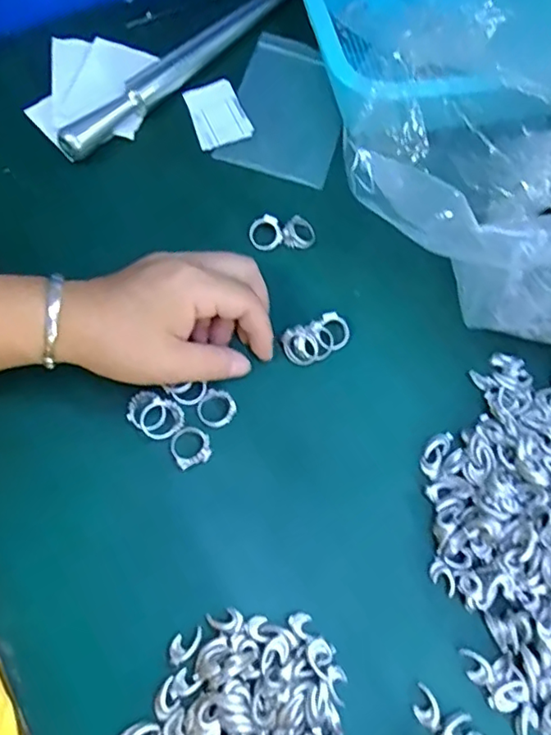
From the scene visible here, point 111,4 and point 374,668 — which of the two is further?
point 111,4

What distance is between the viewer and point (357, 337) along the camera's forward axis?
1.219ft

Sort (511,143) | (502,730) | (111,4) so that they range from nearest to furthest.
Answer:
1. (502,730)
2. (511,143)
3. (111,4)

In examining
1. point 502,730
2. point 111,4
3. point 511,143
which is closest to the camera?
point 502,730

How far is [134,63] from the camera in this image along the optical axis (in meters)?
0.416

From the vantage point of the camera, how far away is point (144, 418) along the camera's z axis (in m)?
0.336

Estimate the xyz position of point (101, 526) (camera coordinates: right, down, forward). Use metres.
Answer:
(-0.097, 0.089, 0.326)

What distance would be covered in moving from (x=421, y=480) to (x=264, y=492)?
0.303 ft

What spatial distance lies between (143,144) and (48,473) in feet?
0.783

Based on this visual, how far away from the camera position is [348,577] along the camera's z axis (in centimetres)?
32.5

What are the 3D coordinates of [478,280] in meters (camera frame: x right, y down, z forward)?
(0.121, -0.052, 0.348)

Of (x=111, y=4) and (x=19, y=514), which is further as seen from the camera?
(x=111, y=4)

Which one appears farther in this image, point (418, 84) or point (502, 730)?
point (418, 84)

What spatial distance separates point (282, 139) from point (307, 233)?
7.6 centimetres

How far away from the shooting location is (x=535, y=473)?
325 mm

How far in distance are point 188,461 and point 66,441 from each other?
0.071m

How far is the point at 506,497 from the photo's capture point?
0.324 metres

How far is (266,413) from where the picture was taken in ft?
1.160

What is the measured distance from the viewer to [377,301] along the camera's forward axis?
384mm

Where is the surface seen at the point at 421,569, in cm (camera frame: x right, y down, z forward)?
(8.1, 11.2, 32.4)

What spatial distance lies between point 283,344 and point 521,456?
15.1 centimetres

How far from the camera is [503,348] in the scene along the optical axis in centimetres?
37.4

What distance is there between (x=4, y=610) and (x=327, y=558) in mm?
174
